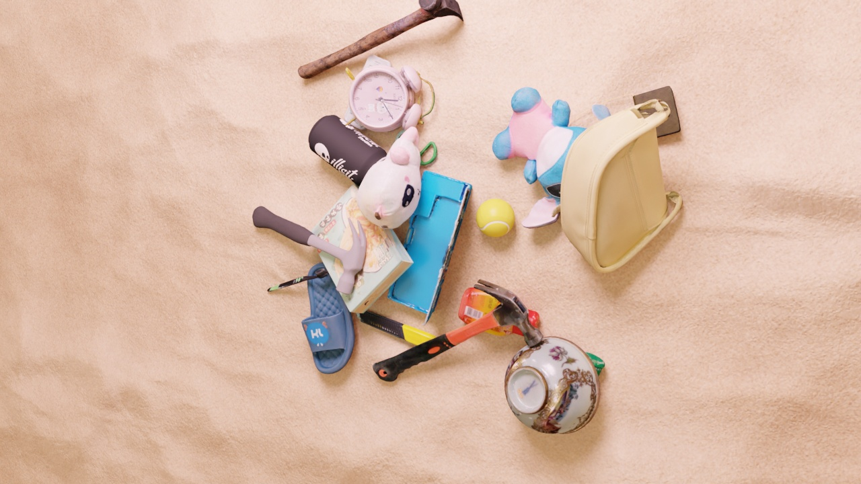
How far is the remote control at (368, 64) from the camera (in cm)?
113.5
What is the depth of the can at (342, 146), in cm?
112.2
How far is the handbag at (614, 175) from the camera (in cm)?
91.5
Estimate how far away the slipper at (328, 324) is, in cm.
117.0
